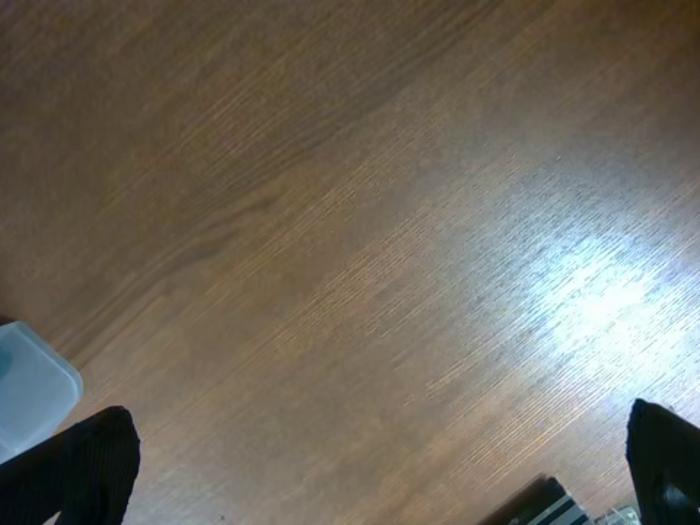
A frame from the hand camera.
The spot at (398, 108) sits 32cm from the camera.
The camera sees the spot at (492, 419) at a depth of 37cm.
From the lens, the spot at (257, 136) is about 32cm away.
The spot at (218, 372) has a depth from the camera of 35cm.
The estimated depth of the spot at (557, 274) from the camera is 35cm.
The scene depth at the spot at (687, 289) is 36cm.
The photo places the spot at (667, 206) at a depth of 35cm.
